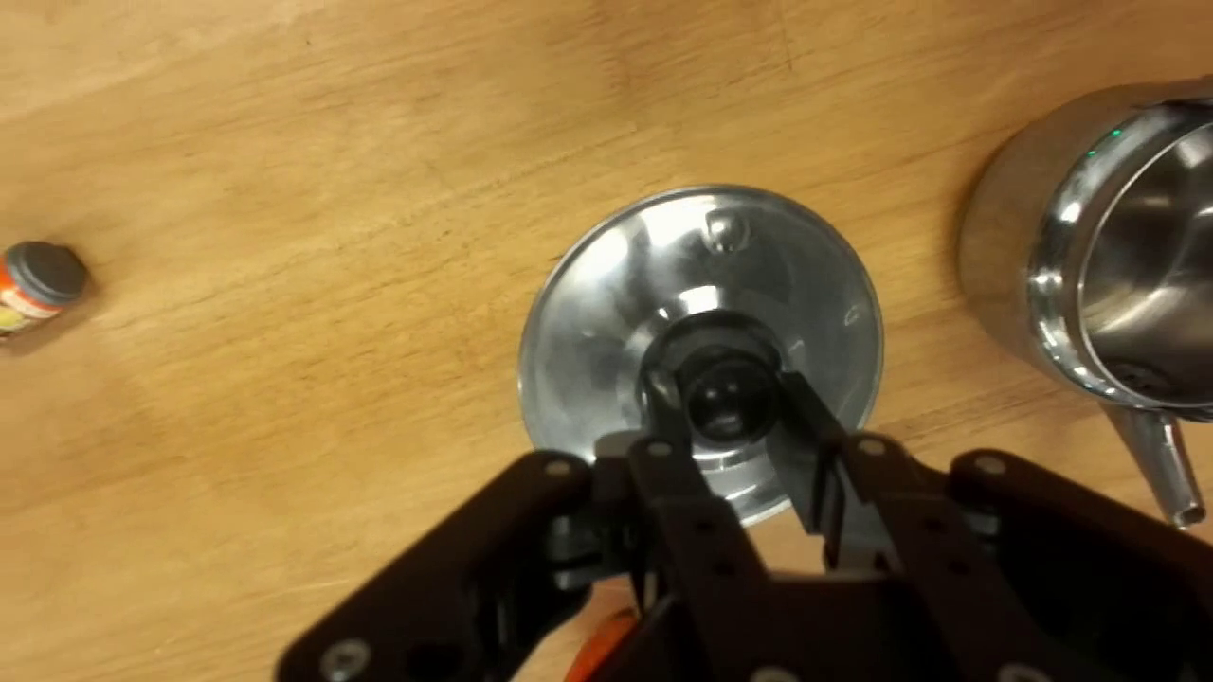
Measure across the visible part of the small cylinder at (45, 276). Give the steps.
Actual size: about 3.2 cm
Edge pixels: (45, 242), (45, 319)
Apparent size = 319 - 242 = 77 px
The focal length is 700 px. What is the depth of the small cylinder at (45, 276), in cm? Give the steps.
Distance from the camera = focal length * actual size / apparent size = 700 * 3.2 / 77 = 29.1 cm
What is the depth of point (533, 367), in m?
0.185
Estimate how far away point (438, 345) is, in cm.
30.4
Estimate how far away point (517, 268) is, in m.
0.293
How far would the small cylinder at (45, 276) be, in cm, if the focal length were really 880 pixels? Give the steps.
Distance from the camera = focal length * actual size / apparent size = 880 * 3.2 / 77 = 36.6 cm
